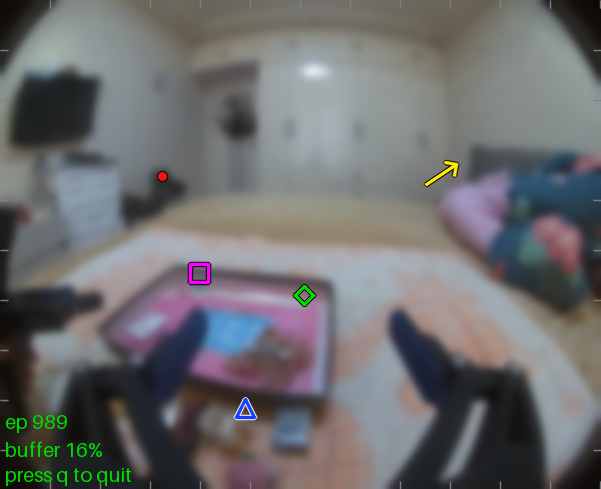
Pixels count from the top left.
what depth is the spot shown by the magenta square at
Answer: 410 mm.
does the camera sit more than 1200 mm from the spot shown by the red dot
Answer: Yes.
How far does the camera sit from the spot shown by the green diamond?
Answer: 385 mm.
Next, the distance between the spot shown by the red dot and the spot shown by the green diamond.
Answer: 2402 mm.
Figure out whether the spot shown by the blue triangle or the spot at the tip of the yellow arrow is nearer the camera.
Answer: The spot shown by the blue triangle.
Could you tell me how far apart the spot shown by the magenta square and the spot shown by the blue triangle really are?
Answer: 283 mm.
